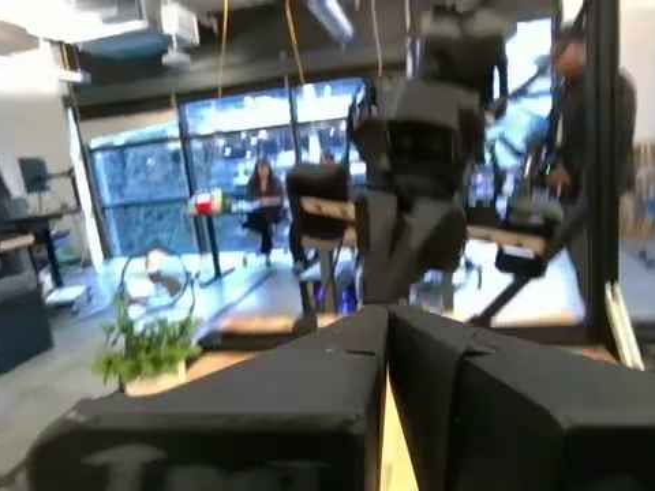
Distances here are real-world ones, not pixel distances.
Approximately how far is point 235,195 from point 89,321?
180.3 cm

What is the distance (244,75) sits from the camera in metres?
4.650

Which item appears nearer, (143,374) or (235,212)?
(143,374)

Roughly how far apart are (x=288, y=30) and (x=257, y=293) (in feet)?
8.681

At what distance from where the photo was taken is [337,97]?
445.6 centimetres

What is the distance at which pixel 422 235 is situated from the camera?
10.51 inches

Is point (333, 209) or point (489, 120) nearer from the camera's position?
point (489, 120)

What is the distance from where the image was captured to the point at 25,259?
364.0 centimetres

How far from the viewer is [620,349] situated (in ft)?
2.114

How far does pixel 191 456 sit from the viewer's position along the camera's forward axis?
0.139 ft

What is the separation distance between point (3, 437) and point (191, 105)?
11.652 ft

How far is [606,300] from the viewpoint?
684mm

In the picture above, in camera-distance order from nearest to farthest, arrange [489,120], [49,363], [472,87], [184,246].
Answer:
[489,120], [472,87], [49,363], [184,246]

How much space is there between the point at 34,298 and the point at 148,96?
2.550 metres

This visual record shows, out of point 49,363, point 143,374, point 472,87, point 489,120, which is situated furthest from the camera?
point 49,363

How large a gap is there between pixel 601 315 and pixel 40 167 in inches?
194.22

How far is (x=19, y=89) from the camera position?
4590 mm

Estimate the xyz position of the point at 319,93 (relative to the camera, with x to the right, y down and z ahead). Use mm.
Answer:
(-73, -1542, 4499)

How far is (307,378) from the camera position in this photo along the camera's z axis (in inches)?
2.18

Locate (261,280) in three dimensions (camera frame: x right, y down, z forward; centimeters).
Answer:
(-65.8, 34.8, 446.0)

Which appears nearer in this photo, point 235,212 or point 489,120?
point 489,120

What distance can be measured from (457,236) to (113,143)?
5.487m

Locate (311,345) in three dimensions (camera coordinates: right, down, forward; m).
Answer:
(-0.002, 0.016, 0.071)
